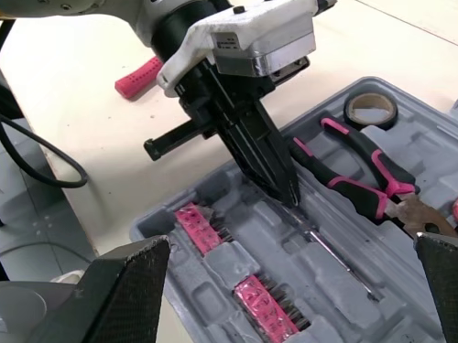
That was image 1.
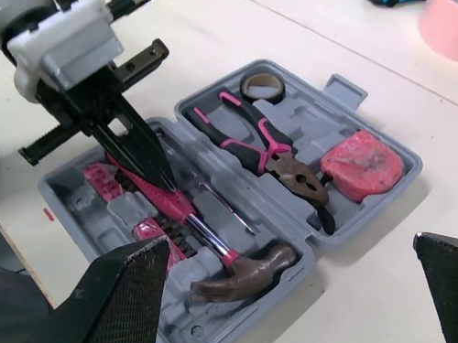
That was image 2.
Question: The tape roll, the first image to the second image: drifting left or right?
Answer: Left.

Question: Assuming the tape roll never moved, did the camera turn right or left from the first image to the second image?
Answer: Right.

